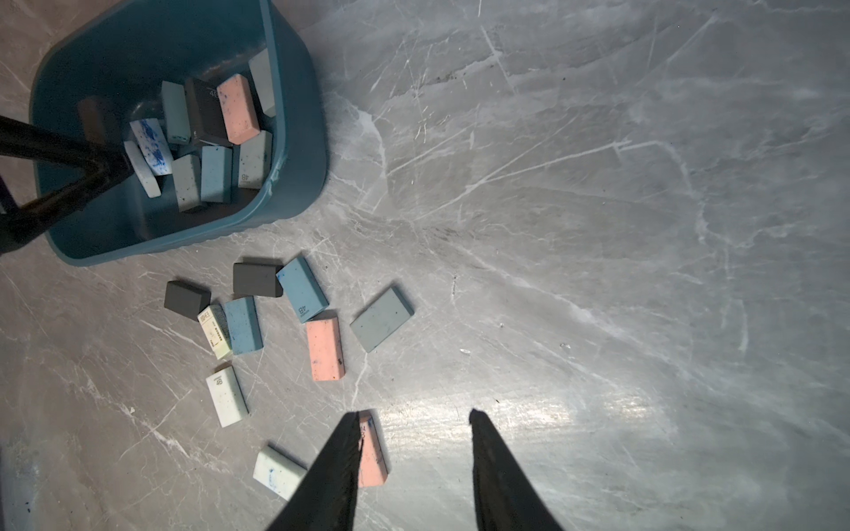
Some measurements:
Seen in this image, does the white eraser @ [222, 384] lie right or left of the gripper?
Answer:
left
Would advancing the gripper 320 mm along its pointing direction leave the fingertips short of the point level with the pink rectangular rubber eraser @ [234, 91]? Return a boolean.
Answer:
false
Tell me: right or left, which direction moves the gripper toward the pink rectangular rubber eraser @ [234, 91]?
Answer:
left
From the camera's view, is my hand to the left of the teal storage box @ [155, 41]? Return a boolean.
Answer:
false
